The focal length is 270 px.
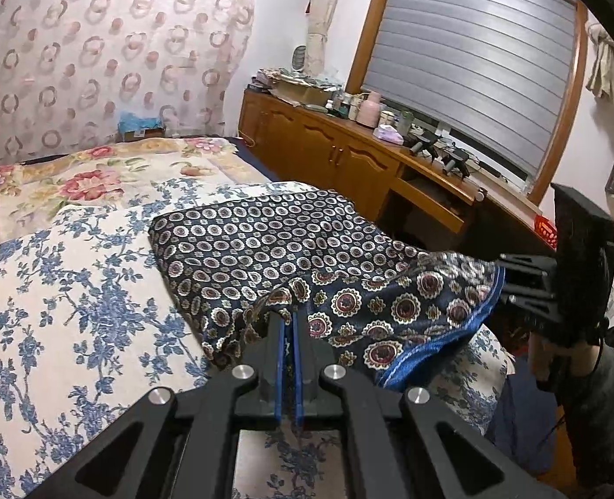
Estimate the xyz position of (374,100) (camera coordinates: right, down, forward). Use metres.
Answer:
(0.439, -0.936, 1.483)

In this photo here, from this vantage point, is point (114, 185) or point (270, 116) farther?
point (270, 116)

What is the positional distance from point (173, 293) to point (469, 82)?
1.78 metres

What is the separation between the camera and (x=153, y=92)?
144.6 centimetres

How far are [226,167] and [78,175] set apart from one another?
2.224 ft

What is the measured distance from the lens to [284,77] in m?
1.54

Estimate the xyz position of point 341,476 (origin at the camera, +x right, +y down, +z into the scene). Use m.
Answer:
(0.028, 0.162, 0.141)

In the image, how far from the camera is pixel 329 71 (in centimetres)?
177.1

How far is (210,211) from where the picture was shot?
0.975 feet

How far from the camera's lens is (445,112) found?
135.1 cm

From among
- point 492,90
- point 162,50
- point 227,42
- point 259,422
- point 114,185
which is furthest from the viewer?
point 227,42

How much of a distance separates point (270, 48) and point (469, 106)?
162.7 cm

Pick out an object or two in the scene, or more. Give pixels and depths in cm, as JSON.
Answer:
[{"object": "bed", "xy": [73, 309], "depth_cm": 17.3}, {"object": "cloth", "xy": [274, 247], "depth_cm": 29.8}]

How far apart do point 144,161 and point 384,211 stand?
121.1 cm

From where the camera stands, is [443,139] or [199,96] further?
[199,96]

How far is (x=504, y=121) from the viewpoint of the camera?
109.1 cm

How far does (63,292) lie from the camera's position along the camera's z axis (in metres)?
0.18

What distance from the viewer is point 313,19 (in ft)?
5.07
